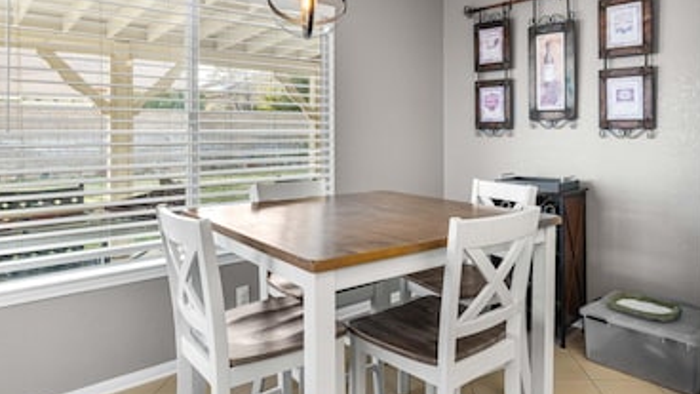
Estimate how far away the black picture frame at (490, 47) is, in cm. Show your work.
Opposite edges: (492, 19), (492, 71)
Real size ≈ 37.7 cm
Apparent size = 71 − 19 = 52 px
Focal length ≈ 530 px
Distance from the camera = focal length × real size / apparent size = 530 × 37.7 / 52 = 384.2 cm
